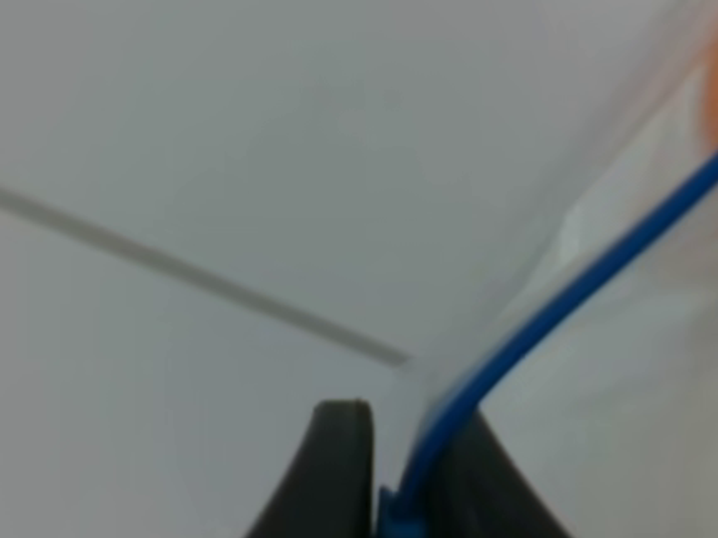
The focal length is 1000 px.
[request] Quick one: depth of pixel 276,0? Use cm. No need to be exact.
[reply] Roughly 35 cm.
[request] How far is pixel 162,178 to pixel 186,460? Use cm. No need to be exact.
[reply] roughly 11 cm
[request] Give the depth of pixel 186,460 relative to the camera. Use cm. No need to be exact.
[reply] That's 40 cm.
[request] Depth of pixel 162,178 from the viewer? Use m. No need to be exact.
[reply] Approximately 0.39 m.
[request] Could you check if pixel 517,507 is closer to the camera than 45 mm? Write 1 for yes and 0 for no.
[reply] 0
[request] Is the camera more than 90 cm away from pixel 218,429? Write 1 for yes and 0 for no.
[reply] 0
